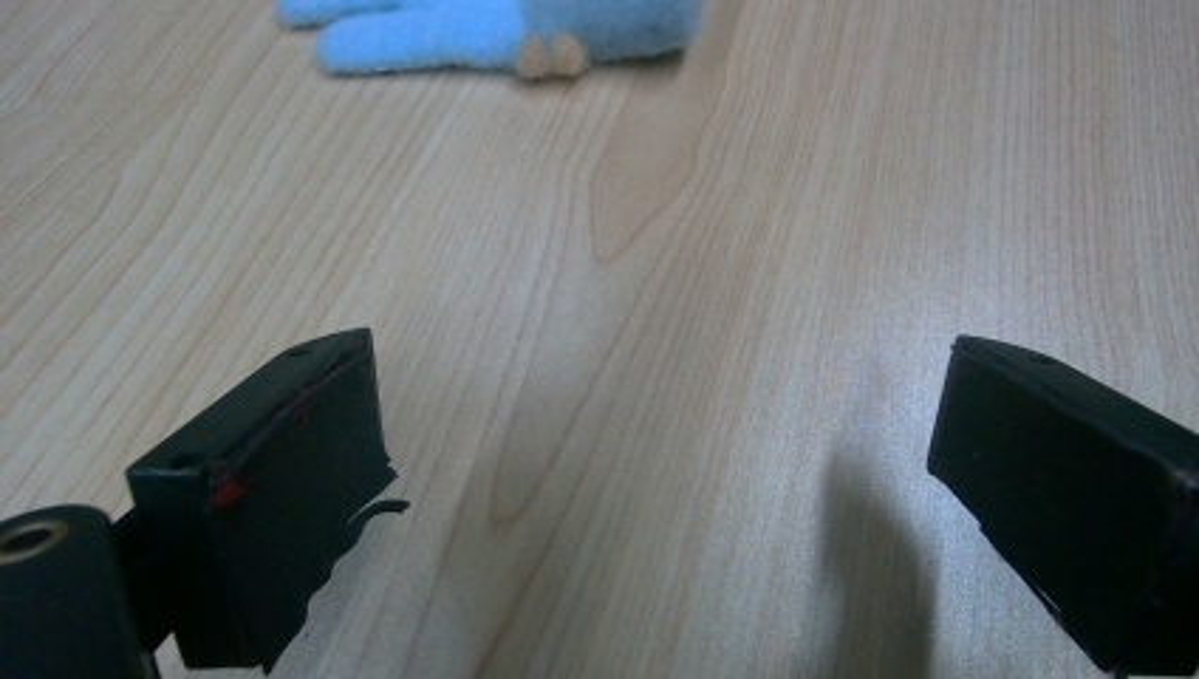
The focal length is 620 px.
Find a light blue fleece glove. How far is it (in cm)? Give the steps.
Position in the image: (538, 38)
Edges: (320, 39), (688, 39)
Size in the image = 688 − 320 = 368 px
Physical size ≈ 10.1 cm
Distance from the camera = focal length × physical size / size in the image = 620 × 10.1 / 368 = 17.0 cm
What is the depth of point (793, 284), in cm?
12.9
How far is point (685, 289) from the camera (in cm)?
13.0
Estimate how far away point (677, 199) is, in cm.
14.1
